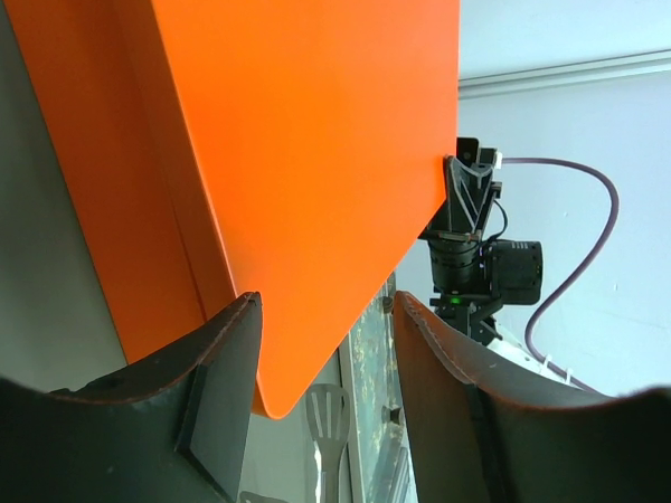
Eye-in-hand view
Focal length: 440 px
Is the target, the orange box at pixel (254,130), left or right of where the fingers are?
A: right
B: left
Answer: B
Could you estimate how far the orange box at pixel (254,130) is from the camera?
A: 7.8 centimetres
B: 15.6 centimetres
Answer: B
